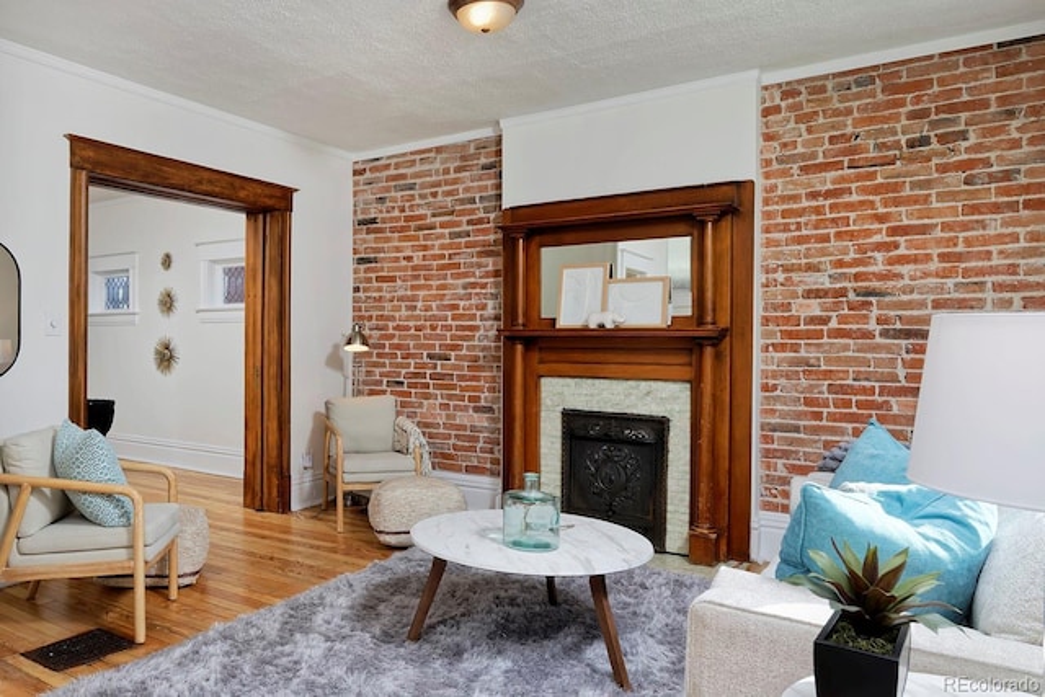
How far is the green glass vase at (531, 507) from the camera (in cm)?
257.8
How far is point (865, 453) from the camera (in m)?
2.24
